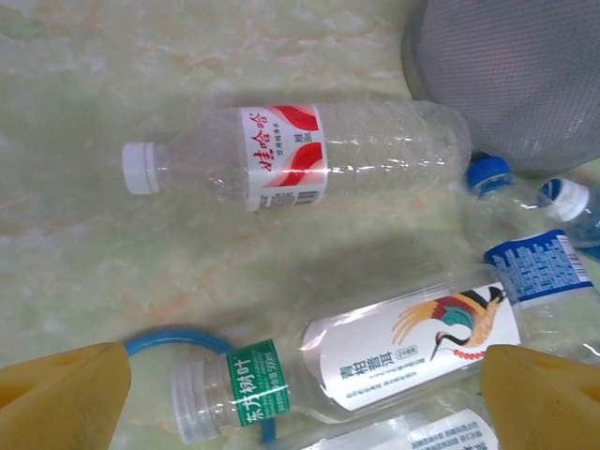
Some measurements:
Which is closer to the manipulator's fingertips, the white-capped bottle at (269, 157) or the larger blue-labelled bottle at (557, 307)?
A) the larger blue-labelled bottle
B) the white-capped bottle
B
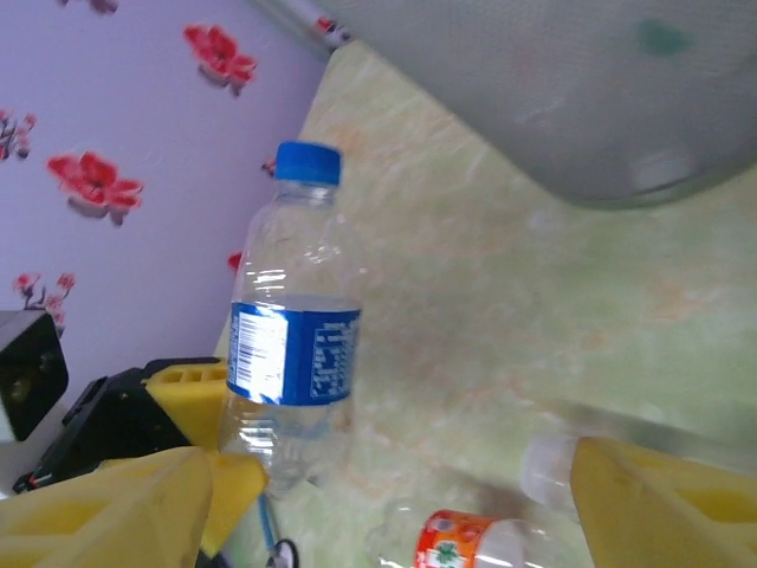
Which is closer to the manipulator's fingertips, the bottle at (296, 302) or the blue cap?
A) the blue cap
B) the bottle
B
